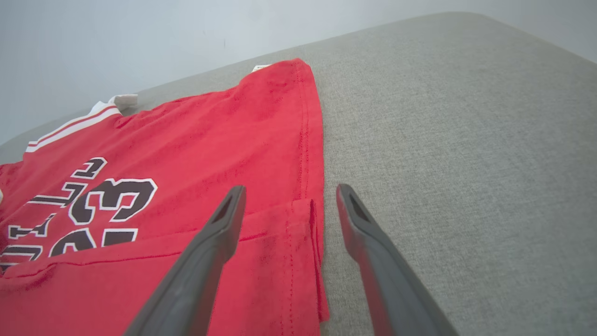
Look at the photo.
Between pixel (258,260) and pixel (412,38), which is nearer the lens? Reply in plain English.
It looks like pixel (258,260) is nearer.

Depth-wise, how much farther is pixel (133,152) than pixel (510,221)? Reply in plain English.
Estimated 0.111 m.

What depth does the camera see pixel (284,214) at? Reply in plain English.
It's about 0.143 m away.

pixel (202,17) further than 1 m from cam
no

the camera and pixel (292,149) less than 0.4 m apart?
yes

